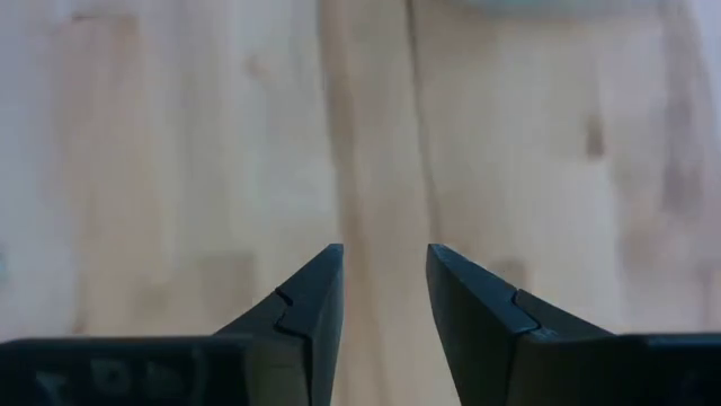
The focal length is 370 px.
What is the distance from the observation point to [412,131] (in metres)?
0.177

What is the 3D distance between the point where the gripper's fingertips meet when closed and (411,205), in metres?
0.071

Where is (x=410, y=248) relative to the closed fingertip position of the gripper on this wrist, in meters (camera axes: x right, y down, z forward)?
(0.014, 0.004, 0.068)

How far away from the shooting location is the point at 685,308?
174 mm

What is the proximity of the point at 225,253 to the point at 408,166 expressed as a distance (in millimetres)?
98

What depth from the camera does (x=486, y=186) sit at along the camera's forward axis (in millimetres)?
176

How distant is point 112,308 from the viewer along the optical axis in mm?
180

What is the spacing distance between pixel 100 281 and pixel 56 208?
42 mm

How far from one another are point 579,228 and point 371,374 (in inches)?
4.83

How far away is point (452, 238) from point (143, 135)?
159mm

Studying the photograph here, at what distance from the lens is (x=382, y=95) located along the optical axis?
0.581ft

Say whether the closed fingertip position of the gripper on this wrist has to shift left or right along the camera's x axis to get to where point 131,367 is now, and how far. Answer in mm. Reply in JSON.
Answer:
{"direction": "left", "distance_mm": 32}

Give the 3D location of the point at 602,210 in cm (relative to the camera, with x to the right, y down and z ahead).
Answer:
(11.7, 0.4, 17.5)

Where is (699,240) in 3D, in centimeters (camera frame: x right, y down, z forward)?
(16.3, 1.9, 17.4)

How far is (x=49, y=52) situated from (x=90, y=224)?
0.288 feet

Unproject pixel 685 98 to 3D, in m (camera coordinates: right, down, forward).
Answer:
(0.157, -0.049, 0.174)

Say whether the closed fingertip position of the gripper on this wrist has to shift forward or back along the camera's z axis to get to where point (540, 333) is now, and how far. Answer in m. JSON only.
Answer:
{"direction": "back", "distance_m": 0.049}

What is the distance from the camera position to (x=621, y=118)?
0.175 m

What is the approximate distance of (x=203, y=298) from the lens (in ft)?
0.588

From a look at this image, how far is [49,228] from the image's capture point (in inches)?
7.10

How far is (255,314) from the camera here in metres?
0.065

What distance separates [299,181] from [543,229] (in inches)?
4.72
